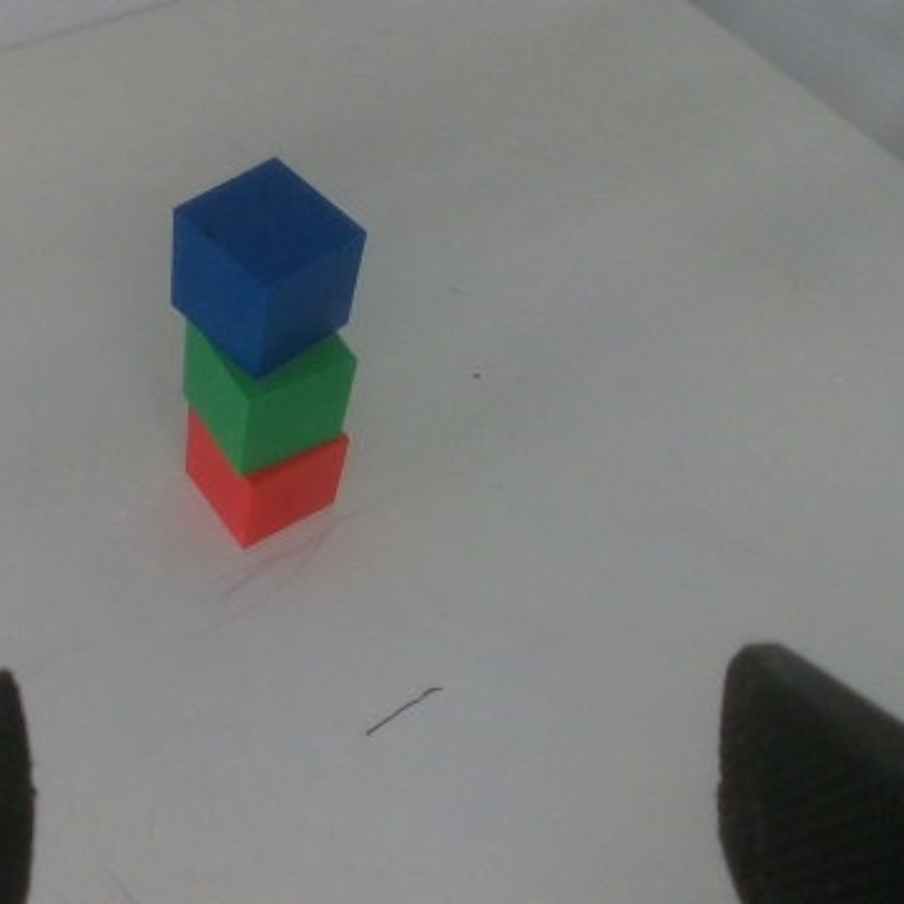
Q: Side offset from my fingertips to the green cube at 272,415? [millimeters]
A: Best guess: 32 mm to the left.
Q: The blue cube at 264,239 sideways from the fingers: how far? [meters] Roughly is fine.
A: Should be 0.03 m to the left.
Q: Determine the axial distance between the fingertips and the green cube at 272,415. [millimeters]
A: 323 mm from the fingertips.
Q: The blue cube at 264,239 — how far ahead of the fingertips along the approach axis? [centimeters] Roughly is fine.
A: 30 cm or so.
